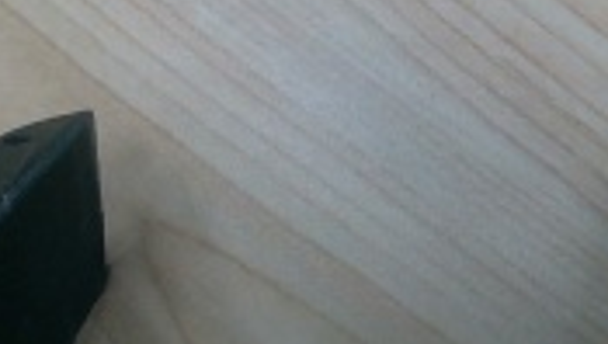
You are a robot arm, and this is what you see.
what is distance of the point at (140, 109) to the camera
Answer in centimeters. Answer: about 11.3 centimeters
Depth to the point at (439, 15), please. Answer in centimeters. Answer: about 11.9 centimeters
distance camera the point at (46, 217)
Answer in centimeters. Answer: about 7.6 centimeters
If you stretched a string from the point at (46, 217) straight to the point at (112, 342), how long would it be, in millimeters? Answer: about 29 millimeters
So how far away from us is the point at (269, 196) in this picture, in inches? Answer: about 4.2 inches
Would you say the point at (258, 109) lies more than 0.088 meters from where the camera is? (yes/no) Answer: yes
